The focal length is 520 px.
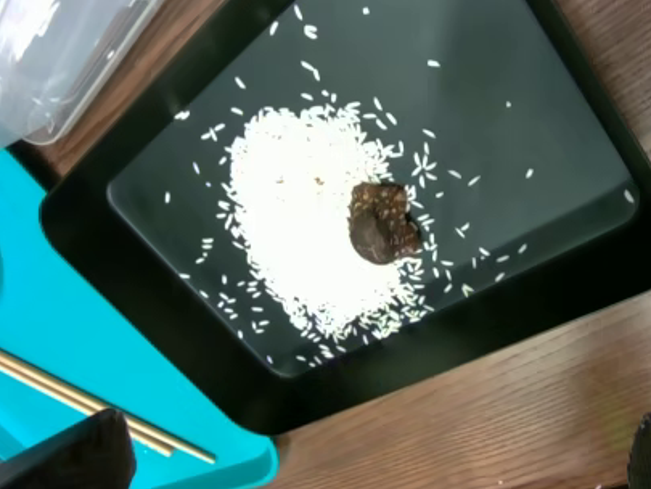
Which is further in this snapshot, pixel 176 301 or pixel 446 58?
pixel 176 301

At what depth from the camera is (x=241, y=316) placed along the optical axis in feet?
1.109

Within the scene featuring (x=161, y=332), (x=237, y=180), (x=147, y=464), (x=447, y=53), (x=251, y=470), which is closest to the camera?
(x=447, y=53)

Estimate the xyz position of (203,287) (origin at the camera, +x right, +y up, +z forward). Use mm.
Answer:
(-76, -27, 337)

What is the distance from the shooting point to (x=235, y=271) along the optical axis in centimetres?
32.0

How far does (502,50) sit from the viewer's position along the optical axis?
20.9 centimetres

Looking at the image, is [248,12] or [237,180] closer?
[248,12]

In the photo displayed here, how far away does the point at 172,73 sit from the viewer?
0.236 metres

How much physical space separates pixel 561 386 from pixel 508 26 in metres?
0.200

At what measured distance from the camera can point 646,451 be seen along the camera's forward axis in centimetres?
8.3

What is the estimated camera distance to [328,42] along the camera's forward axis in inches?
9.16

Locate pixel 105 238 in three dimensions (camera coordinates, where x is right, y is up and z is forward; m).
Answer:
(-0.128, 0.003, 0.318)

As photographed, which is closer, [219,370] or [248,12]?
[248,12]

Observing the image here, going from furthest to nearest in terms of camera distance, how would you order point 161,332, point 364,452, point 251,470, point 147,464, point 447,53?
point 147,464, point 251,470, point 364,452, point 161,332, point 447,53

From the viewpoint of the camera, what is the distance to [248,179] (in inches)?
11.14

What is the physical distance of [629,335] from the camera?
0.257m

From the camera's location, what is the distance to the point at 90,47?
10.34 inches

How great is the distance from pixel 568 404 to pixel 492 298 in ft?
0.292

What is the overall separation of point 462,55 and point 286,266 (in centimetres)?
15.1

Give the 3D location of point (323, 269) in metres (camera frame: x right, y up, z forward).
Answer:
(0.000, -0.014, 0.296)

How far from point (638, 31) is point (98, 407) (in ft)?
1.475

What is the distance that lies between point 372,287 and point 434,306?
0.037m

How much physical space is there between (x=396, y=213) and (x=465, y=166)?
40 mm
